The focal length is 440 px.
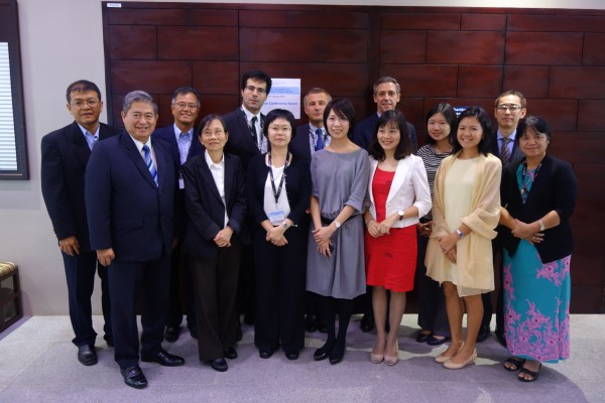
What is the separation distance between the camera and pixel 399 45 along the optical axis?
3.73 metres

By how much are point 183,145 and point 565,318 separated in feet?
9.36

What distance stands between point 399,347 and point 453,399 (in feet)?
2.26

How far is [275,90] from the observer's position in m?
3.73

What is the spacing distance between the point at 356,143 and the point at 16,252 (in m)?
3.04

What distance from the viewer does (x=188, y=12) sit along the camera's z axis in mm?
3621

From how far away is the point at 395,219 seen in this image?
2.77 meters

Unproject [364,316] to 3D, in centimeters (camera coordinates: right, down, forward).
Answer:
(51, 94, 357)

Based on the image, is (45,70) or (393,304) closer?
(393,304)

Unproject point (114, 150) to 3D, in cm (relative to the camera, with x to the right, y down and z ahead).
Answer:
(-111, -30, 258)

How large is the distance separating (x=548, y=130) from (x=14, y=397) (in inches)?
142

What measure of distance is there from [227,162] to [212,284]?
2.65 feet

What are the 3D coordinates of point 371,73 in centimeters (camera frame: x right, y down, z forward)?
(59, -110, 374)

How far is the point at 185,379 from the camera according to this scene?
2.80m

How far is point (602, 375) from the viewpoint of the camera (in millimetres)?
2910

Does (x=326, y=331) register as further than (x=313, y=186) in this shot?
Yes

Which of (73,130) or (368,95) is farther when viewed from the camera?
(368,95)

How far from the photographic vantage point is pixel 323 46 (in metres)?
3.72

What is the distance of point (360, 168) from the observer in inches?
111

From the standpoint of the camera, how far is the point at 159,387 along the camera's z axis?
2715mm

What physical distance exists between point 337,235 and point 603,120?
277 cm
